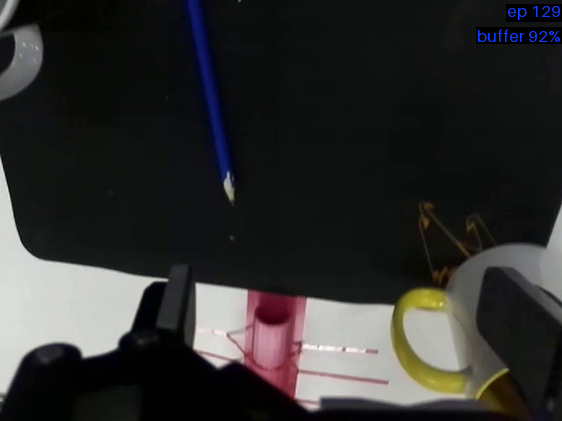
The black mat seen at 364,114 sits 31.3cm from the camera.
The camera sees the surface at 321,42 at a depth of 29.6cm.
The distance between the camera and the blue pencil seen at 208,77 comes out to 30.5cm.
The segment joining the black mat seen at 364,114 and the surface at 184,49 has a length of 11.3cm.
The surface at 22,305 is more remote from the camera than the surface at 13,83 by 14.9cm.
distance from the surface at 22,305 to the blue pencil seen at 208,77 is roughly 27.2cm
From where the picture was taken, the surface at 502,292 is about 15.3cm away.
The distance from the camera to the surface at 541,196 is 32.5cm.
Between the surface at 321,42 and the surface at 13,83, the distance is 17.4cm.
